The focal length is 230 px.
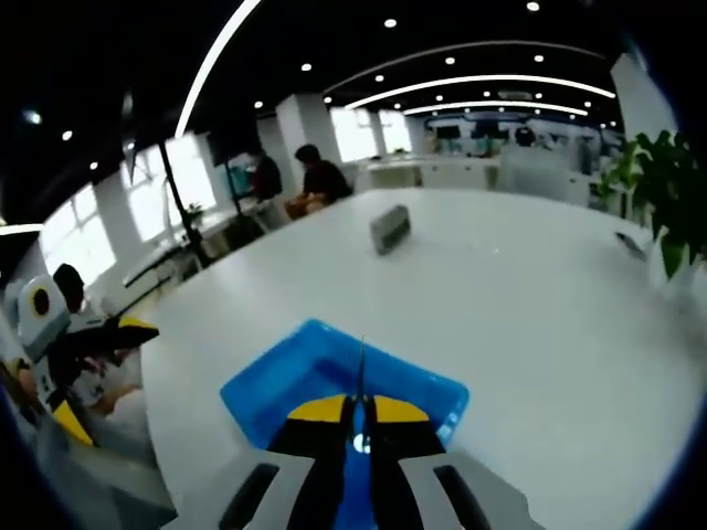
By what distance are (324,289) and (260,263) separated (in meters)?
0.271

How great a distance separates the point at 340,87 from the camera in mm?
3384

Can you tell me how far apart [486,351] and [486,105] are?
6065mm

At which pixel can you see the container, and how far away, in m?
[282,387], 0.213 m

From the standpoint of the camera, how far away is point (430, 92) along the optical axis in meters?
3.785

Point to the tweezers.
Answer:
(360, 364)

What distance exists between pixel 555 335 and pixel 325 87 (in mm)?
4558

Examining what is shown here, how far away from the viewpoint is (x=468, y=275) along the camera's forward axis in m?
0.338

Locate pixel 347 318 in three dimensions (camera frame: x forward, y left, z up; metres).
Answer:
(0.312, 0.012, -0.049)

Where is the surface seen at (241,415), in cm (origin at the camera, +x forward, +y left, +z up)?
(14.7, 9.1, -10.5)

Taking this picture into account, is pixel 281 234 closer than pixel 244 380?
No

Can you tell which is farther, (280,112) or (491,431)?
(280,112)

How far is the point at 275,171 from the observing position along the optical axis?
2430 mm

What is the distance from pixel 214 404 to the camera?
0.211 m

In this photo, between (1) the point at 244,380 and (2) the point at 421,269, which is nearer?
(1) the point at 244,380

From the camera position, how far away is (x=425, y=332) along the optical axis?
0.259 meters

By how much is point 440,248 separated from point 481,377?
294 mm

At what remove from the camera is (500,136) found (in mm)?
3278

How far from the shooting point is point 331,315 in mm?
326
